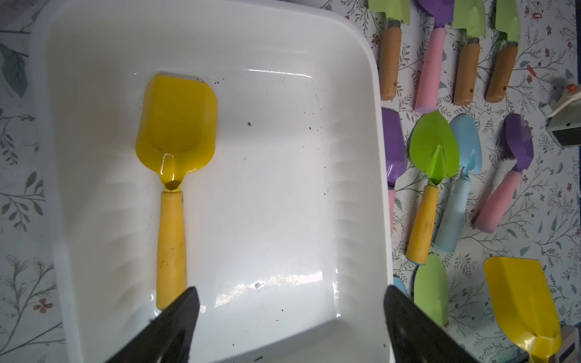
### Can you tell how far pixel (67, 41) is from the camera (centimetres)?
Somewhere near 12.9cm.

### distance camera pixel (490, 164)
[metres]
It's roughly 0.344m from the lens.

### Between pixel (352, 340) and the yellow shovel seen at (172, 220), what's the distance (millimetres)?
230mm

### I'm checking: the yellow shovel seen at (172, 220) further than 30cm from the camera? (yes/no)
no

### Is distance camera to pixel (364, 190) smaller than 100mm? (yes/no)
no

